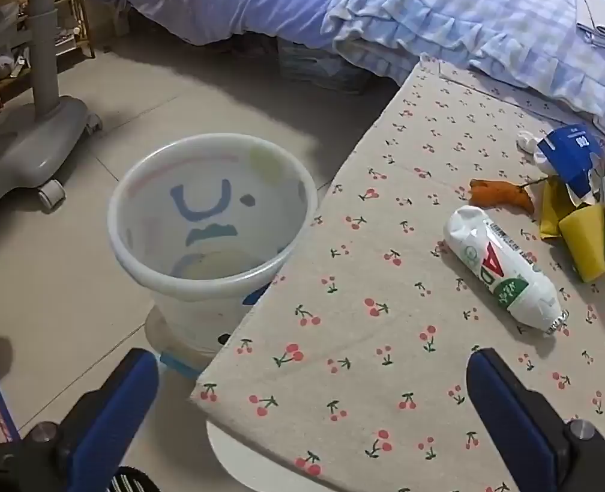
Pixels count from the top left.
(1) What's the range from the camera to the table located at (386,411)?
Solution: 0.194 m.
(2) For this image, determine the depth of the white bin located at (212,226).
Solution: 0.451 m.
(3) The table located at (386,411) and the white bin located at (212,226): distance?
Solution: 0.325 m.
